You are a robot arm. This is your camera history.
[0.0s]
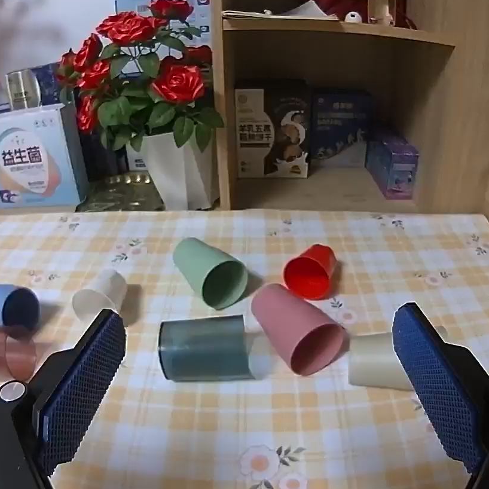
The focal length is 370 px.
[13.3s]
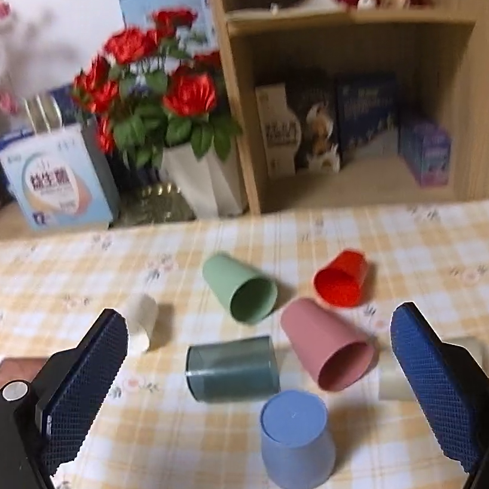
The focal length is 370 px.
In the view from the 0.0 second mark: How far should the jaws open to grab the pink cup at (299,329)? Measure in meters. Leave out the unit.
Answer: 0.065
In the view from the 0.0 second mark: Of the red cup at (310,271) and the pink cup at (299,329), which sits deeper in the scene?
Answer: red cup
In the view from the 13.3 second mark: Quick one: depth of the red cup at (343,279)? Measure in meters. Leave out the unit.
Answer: 0.496
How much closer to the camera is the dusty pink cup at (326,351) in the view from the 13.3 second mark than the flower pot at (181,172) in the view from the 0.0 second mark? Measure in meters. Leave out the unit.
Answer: 0.339
